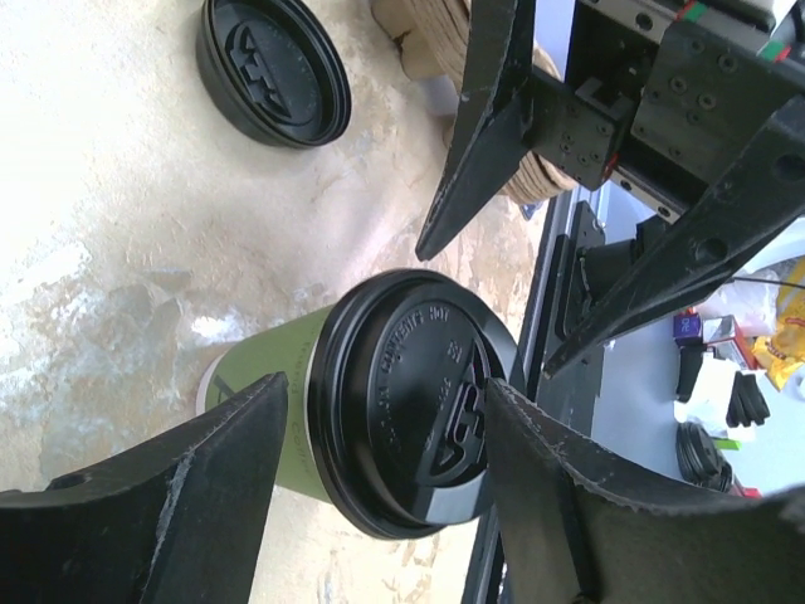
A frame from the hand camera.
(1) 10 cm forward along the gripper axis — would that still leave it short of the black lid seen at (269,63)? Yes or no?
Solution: Yes.
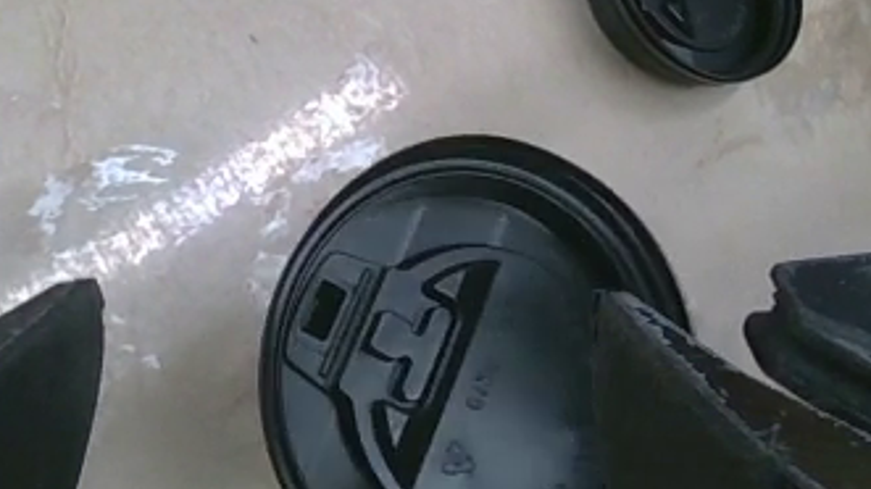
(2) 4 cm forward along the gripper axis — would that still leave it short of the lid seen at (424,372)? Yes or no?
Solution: No.
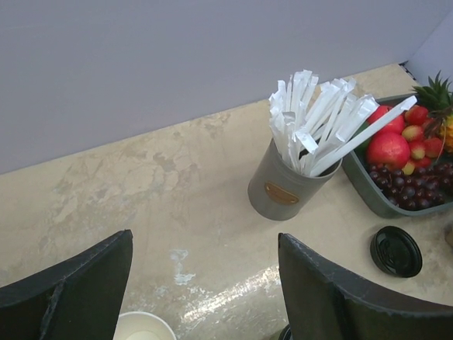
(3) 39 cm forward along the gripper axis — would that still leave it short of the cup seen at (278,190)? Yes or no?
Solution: No.
